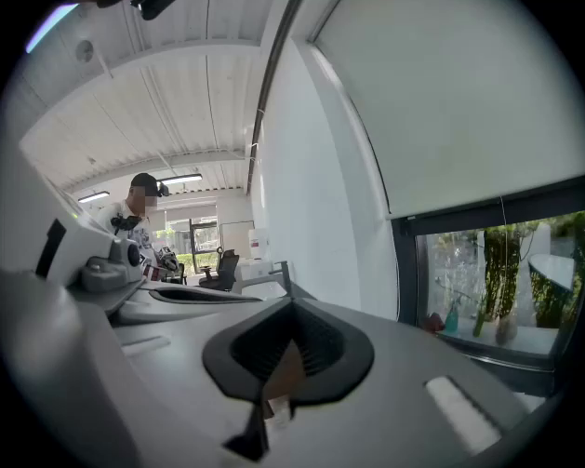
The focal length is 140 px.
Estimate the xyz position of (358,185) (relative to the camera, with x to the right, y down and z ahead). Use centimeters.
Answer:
(22.8, -16.7, 44.4)

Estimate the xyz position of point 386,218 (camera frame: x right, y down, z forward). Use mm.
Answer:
(349, -58, 464)

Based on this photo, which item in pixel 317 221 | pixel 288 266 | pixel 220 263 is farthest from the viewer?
pixel 220 263

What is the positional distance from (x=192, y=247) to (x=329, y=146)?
4910 mm

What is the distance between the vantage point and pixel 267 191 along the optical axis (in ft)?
5.347

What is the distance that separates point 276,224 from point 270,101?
1.331m

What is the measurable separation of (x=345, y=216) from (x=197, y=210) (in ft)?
16.166

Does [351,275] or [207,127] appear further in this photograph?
[207,127]

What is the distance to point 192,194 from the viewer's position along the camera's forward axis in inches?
148.24

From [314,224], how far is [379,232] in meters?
0.282

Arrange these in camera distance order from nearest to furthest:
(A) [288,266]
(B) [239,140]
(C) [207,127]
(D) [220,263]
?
(A) [288,266], (C) [207,127], (B) [239,140], (D) [220,263]

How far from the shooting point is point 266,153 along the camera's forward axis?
1499 millimetres

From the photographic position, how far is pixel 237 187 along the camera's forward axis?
4203mm

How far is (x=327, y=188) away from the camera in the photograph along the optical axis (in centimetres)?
50.7

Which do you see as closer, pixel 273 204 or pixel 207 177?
pixel 273 204

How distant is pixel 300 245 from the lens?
837 mm

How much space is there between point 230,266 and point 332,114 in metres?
3.090

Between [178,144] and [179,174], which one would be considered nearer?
[178,144]

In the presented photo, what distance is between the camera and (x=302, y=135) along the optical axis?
2.061 ft

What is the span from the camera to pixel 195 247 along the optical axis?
3.987m

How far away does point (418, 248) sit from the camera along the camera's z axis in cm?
49.3

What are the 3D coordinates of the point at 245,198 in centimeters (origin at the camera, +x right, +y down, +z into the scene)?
(-146.3, -109.0, 412.6)

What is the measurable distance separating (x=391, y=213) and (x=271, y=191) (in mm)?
1222
